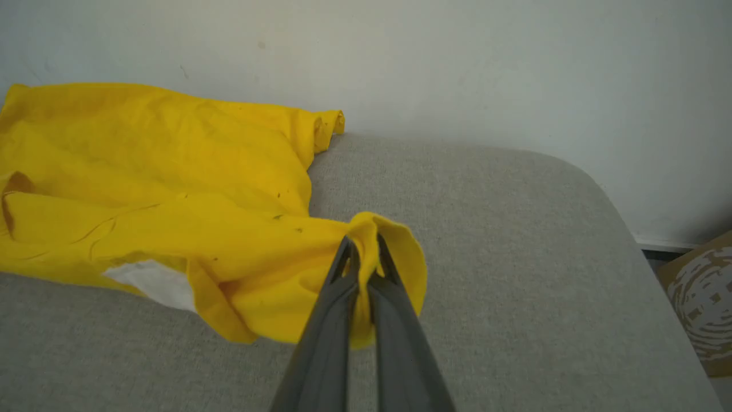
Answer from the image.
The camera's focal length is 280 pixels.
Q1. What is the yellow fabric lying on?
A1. It is lying on a grey surface with a rounded corner.

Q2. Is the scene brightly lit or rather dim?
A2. Rather dim

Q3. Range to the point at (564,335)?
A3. 20.6 cm

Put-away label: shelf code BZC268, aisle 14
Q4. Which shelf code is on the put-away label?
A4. BZC268

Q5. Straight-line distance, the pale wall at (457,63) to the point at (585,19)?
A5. 14.6 cm

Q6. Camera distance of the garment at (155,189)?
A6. 22.6 cm

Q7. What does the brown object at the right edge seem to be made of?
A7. It seems to be made of cardboard.

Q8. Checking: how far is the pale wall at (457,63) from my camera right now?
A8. 36.5 cm

